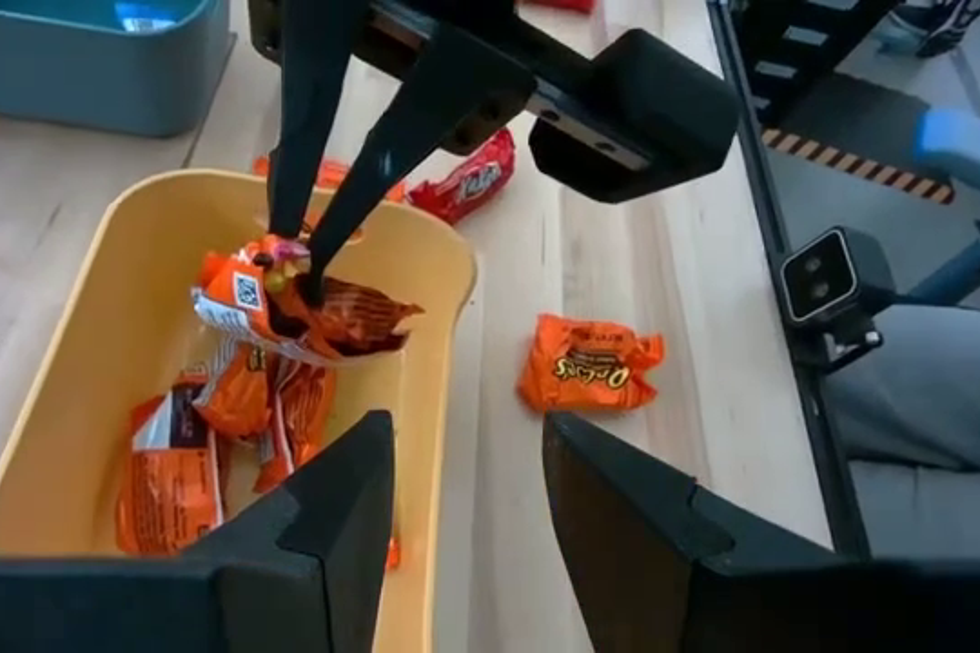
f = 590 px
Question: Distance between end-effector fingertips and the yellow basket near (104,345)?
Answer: 0.170 meters

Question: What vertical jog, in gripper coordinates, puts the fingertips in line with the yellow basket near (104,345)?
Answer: 0.025 meters down

